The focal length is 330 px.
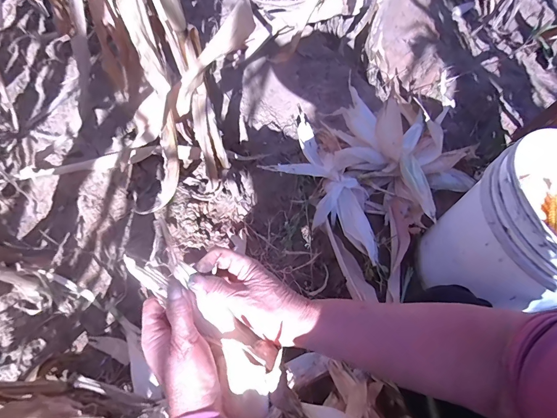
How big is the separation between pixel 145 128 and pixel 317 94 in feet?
2.215

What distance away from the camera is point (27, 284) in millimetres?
789

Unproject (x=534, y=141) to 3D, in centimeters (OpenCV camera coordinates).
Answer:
(50.6, -13.3, 60.1)

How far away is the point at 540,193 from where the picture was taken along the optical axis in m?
0.647

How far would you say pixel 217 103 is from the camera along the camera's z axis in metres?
1.095

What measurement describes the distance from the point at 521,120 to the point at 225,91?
41.13 inches

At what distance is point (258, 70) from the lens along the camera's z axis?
3.904 ft

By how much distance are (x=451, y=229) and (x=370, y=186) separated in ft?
0.930

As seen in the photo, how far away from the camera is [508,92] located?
1.170 m

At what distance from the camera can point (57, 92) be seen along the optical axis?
3.741 feet

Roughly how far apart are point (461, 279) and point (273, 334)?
19.65 inches

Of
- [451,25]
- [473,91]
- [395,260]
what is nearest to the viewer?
[395,260]

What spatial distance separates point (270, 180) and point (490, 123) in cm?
83.7

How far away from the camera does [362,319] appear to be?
1.044 feet

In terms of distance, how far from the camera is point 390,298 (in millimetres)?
725

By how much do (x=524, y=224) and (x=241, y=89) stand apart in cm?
91.6

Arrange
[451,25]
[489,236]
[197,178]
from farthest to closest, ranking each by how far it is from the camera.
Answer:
[451,25]
[197,178]
[489,236]

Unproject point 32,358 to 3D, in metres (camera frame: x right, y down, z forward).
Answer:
(-0.533, 0.326, 0.773)

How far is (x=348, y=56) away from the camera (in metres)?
1.216

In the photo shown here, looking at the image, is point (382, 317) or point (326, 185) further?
point (326, 185)

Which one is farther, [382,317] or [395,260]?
[395,260]

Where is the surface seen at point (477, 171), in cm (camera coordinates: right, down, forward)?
(67.0, -12.7, 104.1)

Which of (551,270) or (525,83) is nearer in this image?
(551,270)
